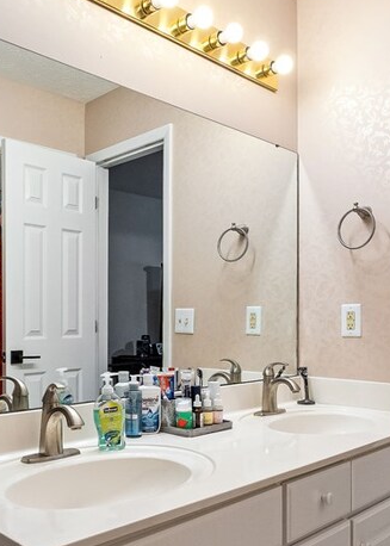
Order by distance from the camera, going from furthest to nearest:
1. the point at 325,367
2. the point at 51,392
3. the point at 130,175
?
the point at 325,367 → the point at 130,175 → the point at 51,392

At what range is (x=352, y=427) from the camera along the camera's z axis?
190cm

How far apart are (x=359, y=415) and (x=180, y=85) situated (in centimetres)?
121

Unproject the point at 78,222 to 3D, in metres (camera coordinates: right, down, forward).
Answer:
(-0.31, -0.13, 1.52)

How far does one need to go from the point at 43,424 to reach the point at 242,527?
19.0 inches

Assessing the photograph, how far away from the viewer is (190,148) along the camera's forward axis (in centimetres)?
187

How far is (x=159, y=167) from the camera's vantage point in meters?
1.79

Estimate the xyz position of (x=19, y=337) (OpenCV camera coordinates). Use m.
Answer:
(-0.42, 0.16, 1.36)

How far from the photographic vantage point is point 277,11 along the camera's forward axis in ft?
7.43

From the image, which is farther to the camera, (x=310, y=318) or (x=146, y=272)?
(x=310, y=318)

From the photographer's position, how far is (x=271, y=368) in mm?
1987

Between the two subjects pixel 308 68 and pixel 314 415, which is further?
pixel 308 68

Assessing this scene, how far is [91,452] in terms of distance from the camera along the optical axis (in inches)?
51.1

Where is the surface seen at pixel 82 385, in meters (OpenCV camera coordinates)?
(-0.30, 0.30, 1.48)

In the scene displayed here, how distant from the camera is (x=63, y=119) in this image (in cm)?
150

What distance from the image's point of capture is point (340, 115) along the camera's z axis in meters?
2.20

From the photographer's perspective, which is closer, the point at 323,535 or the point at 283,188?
the point at 323,535

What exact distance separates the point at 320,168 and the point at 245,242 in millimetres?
438

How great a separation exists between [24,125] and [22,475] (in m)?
0.83

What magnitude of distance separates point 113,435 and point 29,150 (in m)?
0.72

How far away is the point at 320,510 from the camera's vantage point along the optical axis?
130 centimetres

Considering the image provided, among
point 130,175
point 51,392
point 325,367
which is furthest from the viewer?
point 325,367

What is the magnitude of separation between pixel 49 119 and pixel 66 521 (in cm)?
100
